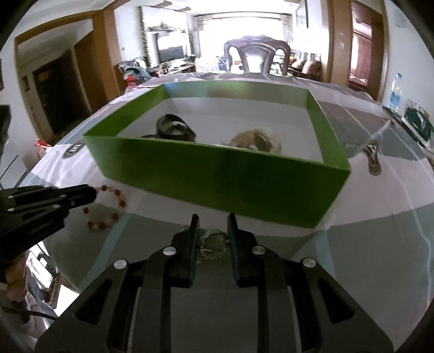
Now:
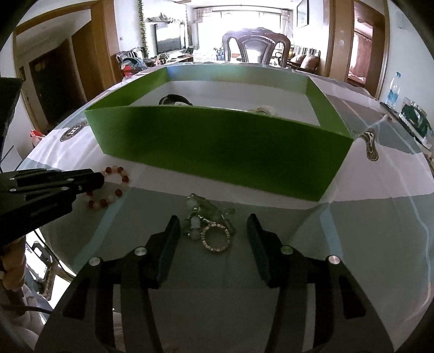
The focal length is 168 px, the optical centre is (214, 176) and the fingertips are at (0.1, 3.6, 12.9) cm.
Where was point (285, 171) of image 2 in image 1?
[279, 202]
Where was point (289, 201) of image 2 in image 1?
[285, 229]
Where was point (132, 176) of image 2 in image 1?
[131, 201]
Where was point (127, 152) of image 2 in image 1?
[126, 176]
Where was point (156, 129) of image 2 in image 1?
[152, 160]
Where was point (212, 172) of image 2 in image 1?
[209, 201]
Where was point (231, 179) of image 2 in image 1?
[228, 208]
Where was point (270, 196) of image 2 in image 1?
[266, 224]
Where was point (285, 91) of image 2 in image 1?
[285, 105]
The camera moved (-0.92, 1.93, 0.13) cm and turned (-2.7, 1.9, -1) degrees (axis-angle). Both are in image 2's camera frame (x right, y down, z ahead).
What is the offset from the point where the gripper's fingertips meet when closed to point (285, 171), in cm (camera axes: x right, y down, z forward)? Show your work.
Same point in image 1: (279, 202)
Lens distortion: too large to triangulate
Estimated depth ≈ 12.4 cm
Right of the camera ≈ 5.6 cm
Down from the camera ≈ -0.4 cm
Offset = (right, down, depth) − fingertips = (5.6, -0.4, 12.4) − (0.1, 3.6, 12.9) = (5.5, -4.0, -0.5) cm
Between the fingers? no
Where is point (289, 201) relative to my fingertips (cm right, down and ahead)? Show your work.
Same point in image 1: (285, 229)
Lens distortion: too large to triangulate
Estimated depth ≈ 14.1 cm
Right of the camera ≈ 6.8 cm
Down from the camera ≈ 2.2 cm
Offset = (right, down, depth) − fingertips = (6.8, 2.2, 14.1) − (0.1, 3.6, 12.9) = (6.7, -1.4, 1.2) cm
Between the fingers? no
